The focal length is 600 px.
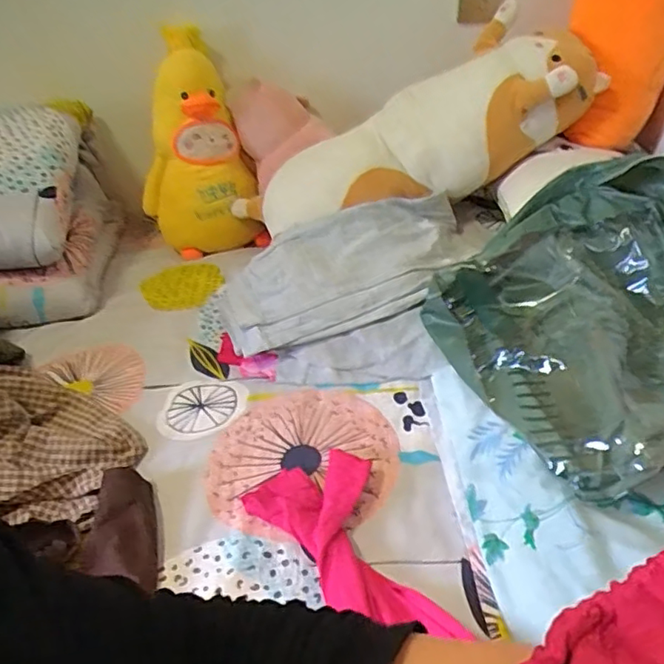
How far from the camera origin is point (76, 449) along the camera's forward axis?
0.850 metres

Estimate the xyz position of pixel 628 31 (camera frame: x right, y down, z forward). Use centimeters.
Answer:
(56.1, -56.8, 111.4)

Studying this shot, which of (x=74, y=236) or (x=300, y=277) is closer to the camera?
(x=300, y=277)

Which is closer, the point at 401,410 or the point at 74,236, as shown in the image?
the point at 401,410

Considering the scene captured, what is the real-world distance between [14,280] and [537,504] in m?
0.925

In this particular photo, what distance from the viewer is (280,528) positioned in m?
0.756

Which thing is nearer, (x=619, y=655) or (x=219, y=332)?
(x=619, y=655)

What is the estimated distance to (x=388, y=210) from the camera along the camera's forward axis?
1.083m

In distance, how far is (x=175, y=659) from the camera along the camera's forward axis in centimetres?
34.5

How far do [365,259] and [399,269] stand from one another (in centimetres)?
6.5

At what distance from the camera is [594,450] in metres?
0.653

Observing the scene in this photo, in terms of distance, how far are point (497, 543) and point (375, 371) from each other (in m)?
0.337

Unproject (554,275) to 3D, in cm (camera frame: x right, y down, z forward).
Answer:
(32.8, -8.4, 87.7)

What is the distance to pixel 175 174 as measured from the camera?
1.159m

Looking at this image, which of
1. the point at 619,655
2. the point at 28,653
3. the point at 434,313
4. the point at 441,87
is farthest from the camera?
the point at 441,87

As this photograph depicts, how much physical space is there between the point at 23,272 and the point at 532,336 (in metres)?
0.866

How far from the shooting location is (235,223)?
1.234m

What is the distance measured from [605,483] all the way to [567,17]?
0.947 meters

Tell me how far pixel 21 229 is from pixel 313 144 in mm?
549

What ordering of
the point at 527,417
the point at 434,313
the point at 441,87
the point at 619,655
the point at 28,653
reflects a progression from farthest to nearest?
the point at 441,87
the point at 434,313
the point at 527,417
the point at 28,653
the point at 619,655

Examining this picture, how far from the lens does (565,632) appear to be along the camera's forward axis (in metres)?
0.274

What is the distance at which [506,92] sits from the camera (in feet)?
3.406

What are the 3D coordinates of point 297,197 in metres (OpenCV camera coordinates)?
(-0.067, -0.259, 1.140)
